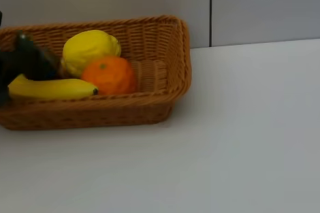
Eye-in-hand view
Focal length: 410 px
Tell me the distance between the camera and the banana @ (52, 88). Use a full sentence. The banana @ (52, 88) has a depth from the camera of 0.534 m.
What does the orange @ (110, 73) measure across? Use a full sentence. The orange @ (110, 73) is approximately 0.074 m in width.
